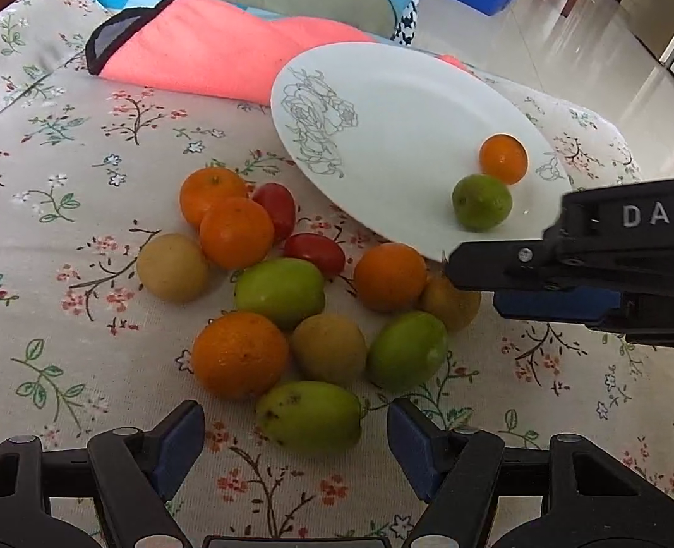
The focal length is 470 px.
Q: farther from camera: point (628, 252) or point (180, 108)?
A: point (180, 108)
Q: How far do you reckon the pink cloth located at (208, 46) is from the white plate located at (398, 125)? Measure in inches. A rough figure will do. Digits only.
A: 5
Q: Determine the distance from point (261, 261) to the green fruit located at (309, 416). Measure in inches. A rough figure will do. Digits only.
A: 3
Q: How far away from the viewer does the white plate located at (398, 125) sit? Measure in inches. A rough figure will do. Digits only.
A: 11
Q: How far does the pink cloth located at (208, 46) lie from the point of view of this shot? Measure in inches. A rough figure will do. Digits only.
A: 11
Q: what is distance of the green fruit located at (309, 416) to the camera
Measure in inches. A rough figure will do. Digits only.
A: 6
